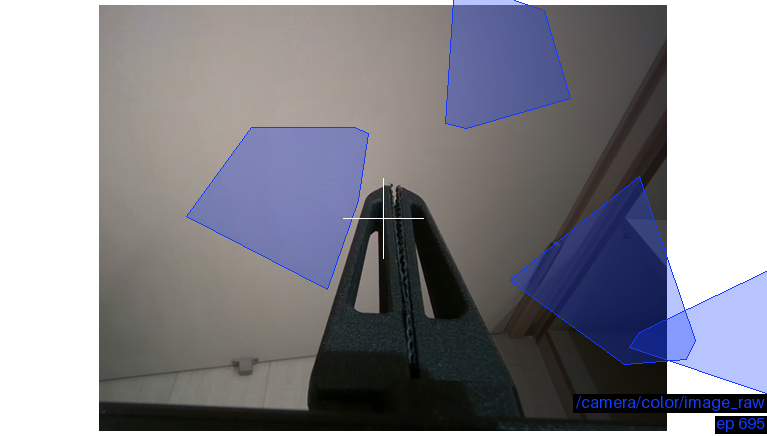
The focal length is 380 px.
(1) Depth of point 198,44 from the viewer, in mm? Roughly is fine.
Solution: ~381 millimeters.
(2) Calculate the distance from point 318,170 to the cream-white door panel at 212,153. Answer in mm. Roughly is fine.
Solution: ~133 millimeters.
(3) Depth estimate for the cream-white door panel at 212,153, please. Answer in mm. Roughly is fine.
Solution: ~462 millimeters.
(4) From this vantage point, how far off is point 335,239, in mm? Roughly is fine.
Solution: ~591 millimeters.
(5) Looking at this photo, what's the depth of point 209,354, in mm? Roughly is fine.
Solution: ~745 millimeters.
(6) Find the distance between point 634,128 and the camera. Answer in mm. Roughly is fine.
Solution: ~530 millimeters.
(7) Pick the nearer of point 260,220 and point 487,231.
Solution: Point 260,220.
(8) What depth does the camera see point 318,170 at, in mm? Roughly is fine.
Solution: ~505 millimeters.
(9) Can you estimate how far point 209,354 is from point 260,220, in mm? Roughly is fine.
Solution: ~380 millimeters.
